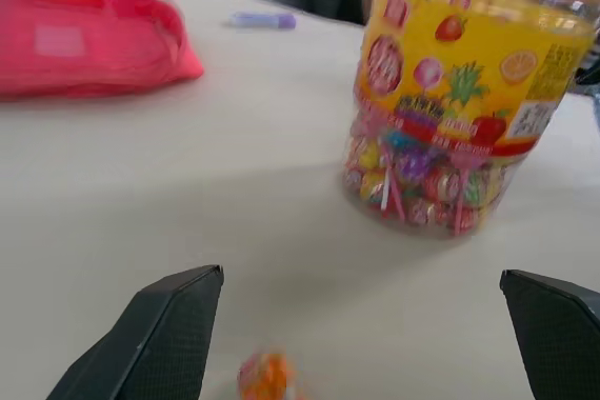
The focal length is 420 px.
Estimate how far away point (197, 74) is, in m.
0.399
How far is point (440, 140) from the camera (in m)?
0.224
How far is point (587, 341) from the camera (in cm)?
6.9
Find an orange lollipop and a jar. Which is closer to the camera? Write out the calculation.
Orange lollipop: pixel (263, 381), depth ~ 17.2 cm
Jar: pixel (463, 126), depth ~ 21.6 cm
Comparison: 17.2 < 21.6
Closer to the camera: orange lollipop
